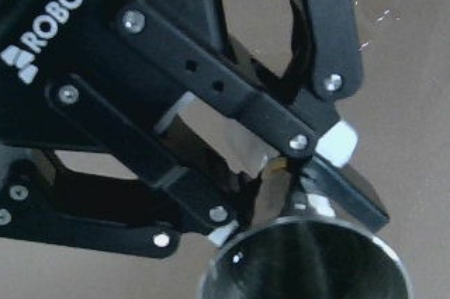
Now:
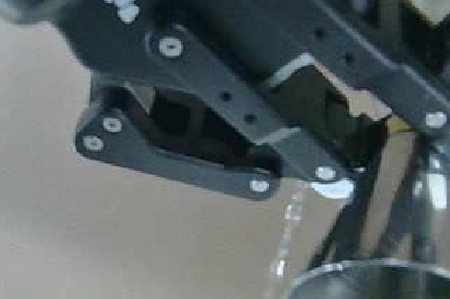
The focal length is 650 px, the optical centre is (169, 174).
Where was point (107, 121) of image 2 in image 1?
[13, 189]
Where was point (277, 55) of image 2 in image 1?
[160, 101]
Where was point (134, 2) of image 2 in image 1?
[32, 62]
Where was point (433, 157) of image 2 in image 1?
[305, 182]
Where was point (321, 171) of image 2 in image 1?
[214, 214]
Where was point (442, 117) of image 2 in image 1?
[302, 139]
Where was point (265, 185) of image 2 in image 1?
[166, 239]
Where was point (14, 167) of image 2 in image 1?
out of view
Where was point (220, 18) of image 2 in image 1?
[107, 69]
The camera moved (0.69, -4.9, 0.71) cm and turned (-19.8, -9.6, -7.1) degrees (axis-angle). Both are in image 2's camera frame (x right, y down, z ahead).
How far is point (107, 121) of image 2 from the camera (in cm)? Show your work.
In image 1: (13, 189)
Lens distortion: small
Corrected for the turn = (13, 189) rotated by (19.8, 9.6, 7.1) degrees = (134, -54)
Disparity in y = -54 - 121 = -175 px
Pixels from centre = -54 - 174 = -228 px
Depth = (focal length * move down - pixels from centre * move ahead) / disparity = (650 * (-4.9) - (-228) * 0.71) / (-175) = (-3185 - (-161.88)) / (-175) = -3023.12 / (-175) = 17.3 cm
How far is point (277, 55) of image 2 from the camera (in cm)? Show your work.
In image 1: (160, 101)
Lens distortion: small
Corrected for the turn = (160, 101) rotated by (19.8, 9.6, 7.1) degrees = (301, -142)
Disparity in y = -142 - 55 = -197 px
Pixels from centre = -142 - 174 = -316 px
Depth = (focal length * move down - pixels from centre * move ahead) / disparity = (650 * (-4.9) - (-316) * 0.71) / (-197) = (-3185 - (-224.36)) / (-197) = -2960.64 / (-197) = 15.0 cm
